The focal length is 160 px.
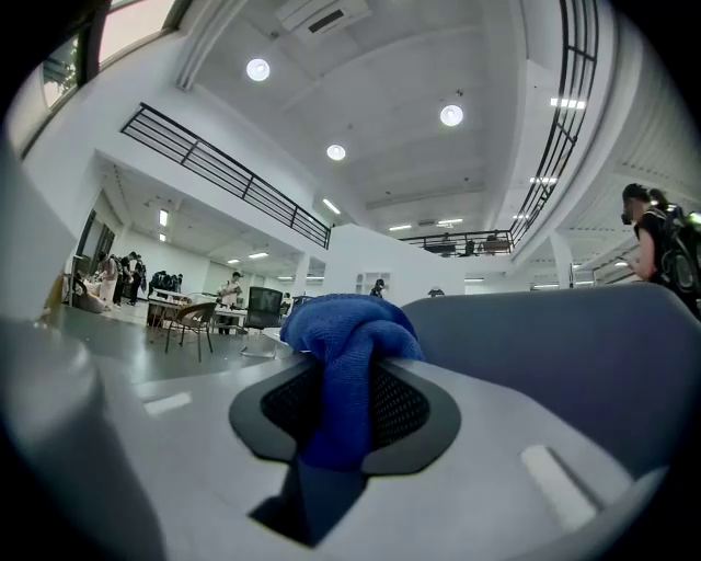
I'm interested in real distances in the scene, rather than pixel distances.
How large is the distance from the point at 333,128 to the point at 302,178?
179.8 centimetres

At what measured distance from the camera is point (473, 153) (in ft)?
12.527

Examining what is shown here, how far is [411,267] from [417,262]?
8.20 inches

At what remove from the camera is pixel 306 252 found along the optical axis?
4710mm

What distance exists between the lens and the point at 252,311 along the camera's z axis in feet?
7.073

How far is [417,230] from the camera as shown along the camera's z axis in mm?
7914

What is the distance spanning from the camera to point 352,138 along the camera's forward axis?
4.264 m

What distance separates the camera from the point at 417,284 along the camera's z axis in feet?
11.787

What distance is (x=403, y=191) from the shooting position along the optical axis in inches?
246.66

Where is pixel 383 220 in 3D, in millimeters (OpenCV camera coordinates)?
(1791, -2855, 8260)

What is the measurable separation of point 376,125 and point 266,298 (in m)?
5.255

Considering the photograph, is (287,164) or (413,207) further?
(413,207)

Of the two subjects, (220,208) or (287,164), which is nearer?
(220,208)

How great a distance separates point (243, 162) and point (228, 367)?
4.335m

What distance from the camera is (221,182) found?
282.0 cm

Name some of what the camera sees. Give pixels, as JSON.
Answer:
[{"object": "blue cloth", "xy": [351, 329]}]

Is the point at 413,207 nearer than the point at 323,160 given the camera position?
No

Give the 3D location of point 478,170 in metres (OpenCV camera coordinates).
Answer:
(4.476, -3.668, 4.321)
